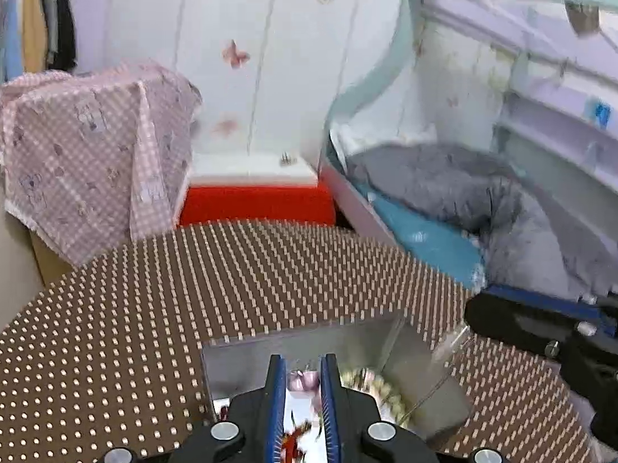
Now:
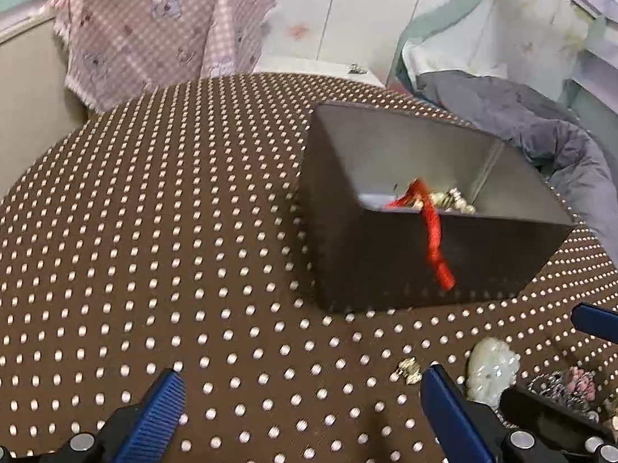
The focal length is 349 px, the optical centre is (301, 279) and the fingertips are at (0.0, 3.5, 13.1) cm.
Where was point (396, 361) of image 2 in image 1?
out of view
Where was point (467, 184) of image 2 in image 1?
[376, 353]
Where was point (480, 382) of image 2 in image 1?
out of view
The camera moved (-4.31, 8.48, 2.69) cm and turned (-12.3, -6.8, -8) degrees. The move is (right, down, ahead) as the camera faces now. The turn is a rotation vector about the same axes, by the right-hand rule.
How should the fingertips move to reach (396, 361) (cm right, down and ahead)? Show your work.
Match in image 1: out of view, so can't triangulate
Estimated depth ≈ 15.7 cm
Right of the camera ≈ 4.5 cm
Down from the camera ≈ 3.9 cm
Offset = (right, down, depth) − fingertips = (4.5, 3.9, 15.7) − (0.0, 3.5, 13.1) = (4.5, 0.4, 2.6) cm
Would the fingertips close on that exact spot? no
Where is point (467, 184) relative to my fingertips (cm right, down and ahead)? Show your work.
Match in image 1: (376, 353)
Lens distortion: too large to triangulate
Estimated depth ≈ 23.2 cm
Right of the camera ≈ 12.3 cm
Down from the camera ≈ -7.1 cm
Offset = (right, down, depth) − fingertips = (12.3, -7.1, 23.2) − (0.0, 3.5, 13.1) = (12.3, -10.6, 10.1) cm
Would the fingertips close on that exact spot? no
